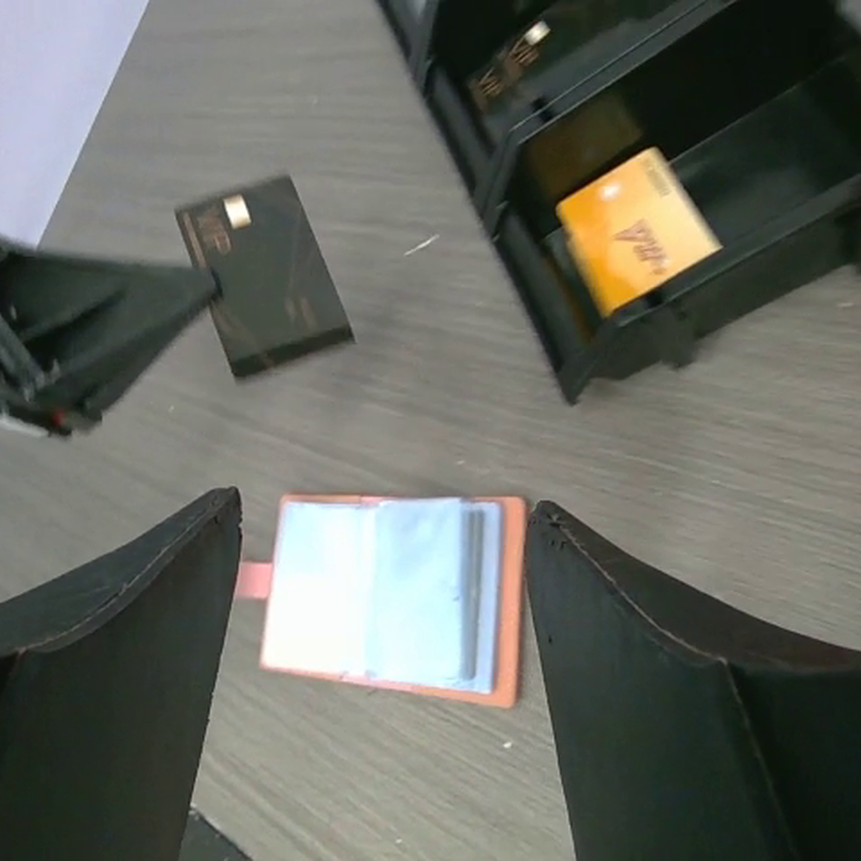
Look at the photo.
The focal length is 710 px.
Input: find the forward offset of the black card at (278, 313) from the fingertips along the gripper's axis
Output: 14.4 centimetres
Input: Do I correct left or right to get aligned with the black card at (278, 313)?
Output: left
